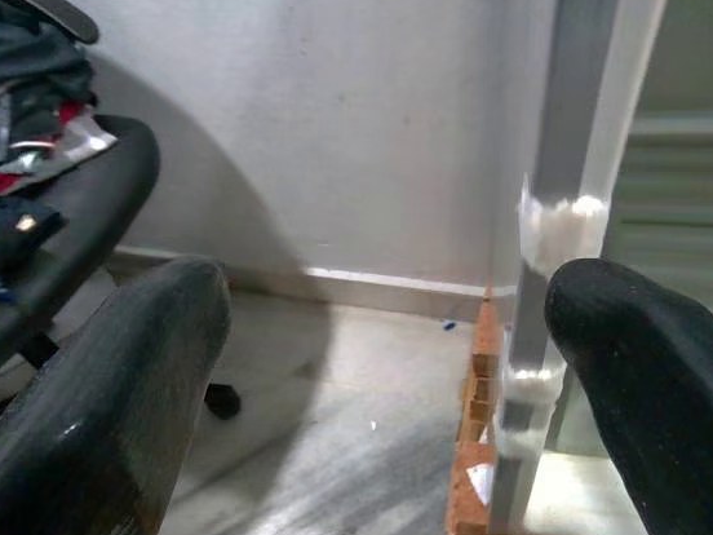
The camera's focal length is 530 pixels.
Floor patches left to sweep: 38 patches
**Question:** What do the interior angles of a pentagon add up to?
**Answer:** The interior angles of a pentagon add up to 540 degrees.

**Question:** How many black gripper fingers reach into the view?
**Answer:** Two.

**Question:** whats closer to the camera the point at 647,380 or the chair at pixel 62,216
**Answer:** The point at 647,380 is closer to the camera.

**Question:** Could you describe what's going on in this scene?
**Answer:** Two dark gripper fingers frame a view of a pale floor meeting a plain, light wall. On the left is a black chair with a pile of clothes or fabric on it, and a big shadow falls across the wall and floor. On the right stands a shiny metallic post with some reddish-orange blocky material along its base.

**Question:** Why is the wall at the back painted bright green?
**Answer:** It isn't green; it's a pale greyish white.

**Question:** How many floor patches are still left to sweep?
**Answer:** 38 patches.

